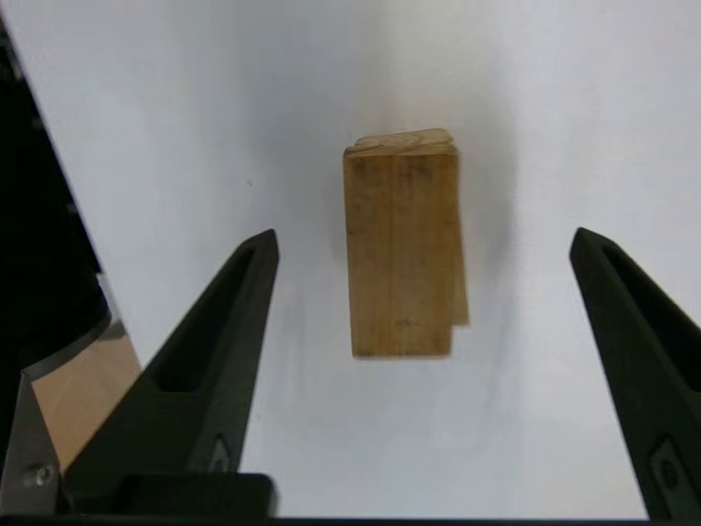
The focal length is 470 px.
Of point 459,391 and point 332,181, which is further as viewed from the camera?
point 459,391

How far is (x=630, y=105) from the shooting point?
166 millimetres

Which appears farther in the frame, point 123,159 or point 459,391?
point 459,391

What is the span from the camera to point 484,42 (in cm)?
16.2

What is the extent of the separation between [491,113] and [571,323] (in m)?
0.098

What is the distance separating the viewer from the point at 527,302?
0.199 meters

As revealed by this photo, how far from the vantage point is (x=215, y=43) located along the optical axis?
0.166 metres

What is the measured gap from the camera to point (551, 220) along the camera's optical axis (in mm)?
183

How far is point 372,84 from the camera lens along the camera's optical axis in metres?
0.169

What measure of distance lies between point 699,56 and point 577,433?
0.172 m

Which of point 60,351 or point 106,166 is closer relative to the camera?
point 106,166

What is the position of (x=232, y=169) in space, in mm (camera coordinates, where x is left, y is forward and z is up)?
(44, 181, 35)

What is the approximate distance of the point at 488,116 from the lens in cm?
17.0

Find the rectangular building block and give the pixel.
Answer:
[402, 245]

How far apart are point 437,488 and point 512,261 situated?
0.130 m

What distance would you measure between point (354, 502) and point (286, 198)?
0.538 ft

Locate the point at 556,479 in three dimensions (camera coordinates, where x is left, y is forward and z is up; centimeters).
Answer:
(-10.7, 23.6, -11.3)

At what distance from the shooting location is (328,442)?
23.2 cm
